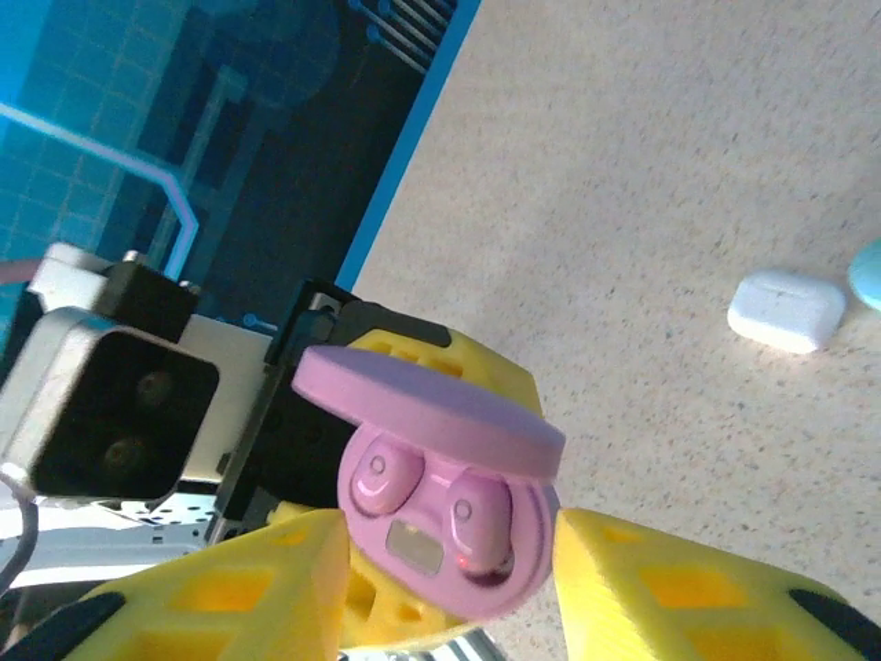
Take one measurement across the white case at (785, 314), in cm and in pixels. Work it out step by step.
Actual span ~ 4.6 cm
Edges: (776, 347), (797, 274)
Apparent span = sqrt((797 - 776)**2 + (347 - 274)**2) = 76 px
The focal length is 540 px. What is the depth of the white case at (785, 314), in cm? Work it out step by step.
Distance = focal length * actual span / apparent span = 540 * 4.6 / 76 = 32.7 cm
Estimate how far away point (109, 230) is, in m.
0.641
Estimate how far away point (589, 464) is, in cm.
41.2
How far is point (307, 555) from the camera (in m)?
0.072
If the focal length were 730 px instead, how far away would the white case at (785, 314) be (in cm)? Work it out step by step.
Distance = focal length * actual span / apparent span = 730 * 4.6 / 76 = 44.2 cm
